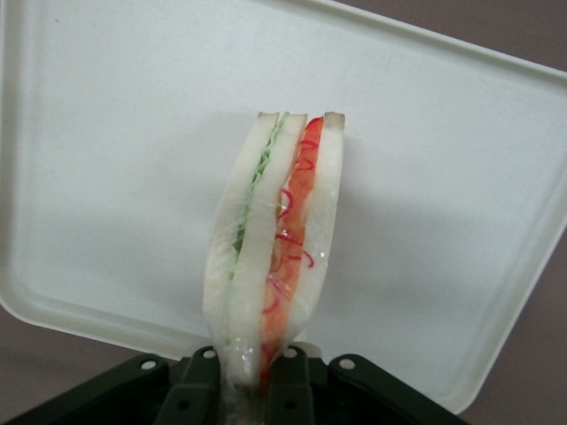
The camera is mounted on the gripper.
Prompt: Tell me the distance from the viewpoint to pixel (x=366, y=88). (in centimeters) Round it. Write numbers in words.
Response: Twenty-two centimetres

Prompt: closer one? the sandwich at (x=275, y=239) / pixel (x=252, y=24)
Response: The sandwich at (x=275, y=239)

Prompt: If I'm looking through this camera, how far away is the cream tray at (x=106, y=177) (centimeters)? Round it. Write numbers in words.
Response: Twenty-four centimetres

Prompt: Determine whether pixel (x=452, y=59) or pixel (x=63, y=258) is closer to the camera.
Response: Pixel (x=452, y=59)

